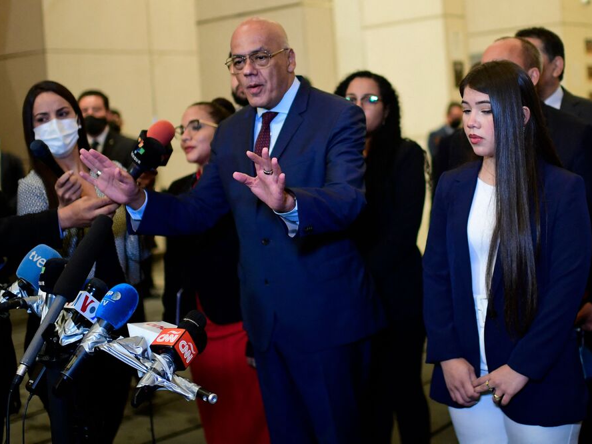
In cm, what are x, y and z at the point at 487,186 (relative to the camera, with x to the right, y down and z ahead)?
(62, -12, 266)

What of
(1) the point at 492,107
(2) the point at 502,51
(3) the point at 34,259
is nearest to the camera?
(3) the point at 34,259

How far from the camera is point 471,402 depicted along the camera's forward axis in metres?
2.60

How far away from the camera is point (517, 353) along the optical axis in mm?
2505

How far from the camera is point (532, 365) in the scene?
8.11 feet

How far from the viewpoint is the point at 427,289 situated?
2766mm

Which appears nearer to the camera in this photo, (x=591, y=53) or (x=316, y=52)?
(x=316, y=52)

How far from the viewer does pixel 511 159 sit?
254cm

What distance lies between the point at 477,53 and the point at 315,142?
471 inches

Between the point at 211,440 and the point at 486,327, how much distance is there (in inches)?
69.7

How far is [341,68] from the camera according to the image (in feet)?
38.1

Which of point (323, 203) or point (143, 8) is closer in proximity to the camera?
point (323, 203)

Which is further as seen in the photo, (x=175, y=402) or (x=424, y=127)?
(x=424, y=127)

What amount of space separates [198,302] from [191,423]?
132cm

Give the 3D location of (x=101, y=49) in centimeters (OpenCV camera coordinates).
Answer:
(-227, -202, 956)

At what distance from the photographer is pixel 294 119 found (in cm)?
301

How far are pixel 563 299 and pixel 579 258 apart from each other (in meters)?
0.14

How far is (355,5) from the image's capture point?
460 inches

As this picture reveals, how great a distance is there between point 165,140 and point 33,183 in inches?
25.1

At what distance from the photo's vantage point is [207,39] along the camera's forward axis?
28.6 ft

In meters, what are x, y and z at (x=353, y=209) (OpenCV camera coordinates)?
(0.19, -0.04, 2.76)

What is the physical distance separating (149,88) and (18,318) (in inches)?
209

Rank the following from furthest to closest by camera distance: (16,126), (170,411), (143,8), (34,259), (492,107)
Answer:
(143,8) > (16,126) > (170,411) > (492,107) > (34,259)
